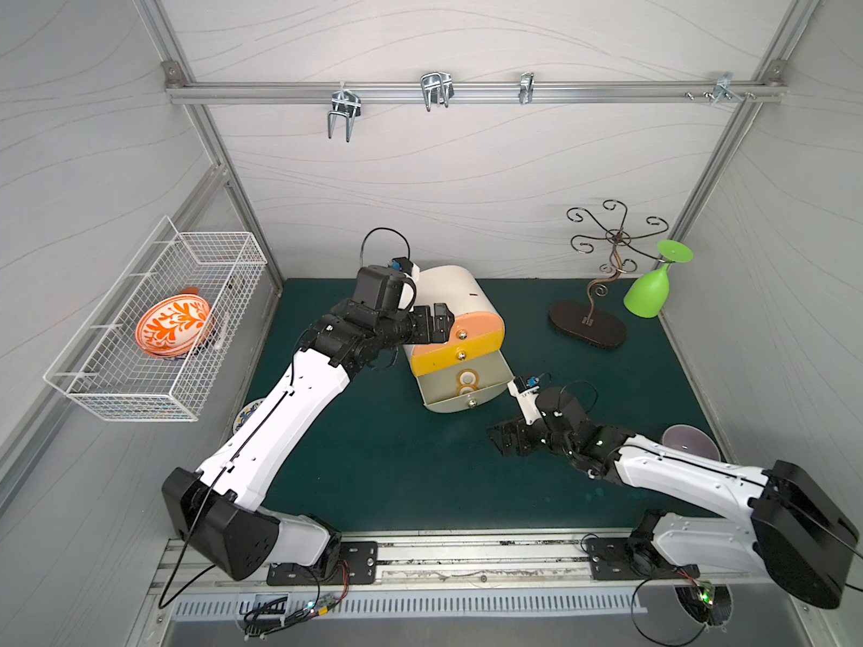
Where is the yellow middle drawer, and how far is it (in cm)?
(426, 362), 89.6 cm
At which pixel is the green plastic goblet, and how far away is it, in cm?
(646, 298), 88.8 cm
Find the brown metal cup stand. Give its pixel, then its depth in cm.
(589, 324), 111.4 cm
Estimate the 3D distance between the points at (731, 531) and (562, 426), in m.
0.25
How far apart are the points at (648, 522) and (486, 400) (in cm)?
39.5
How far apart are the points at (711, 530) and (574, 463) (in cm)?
20.0
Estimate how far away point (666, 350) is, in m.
1.09
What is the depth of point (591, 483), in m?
0.61
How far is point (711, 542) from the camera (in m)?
0.55
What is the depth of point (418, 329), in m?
0.66
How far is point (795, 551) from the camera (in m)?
0.41
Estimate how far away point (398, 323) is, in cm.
61.8
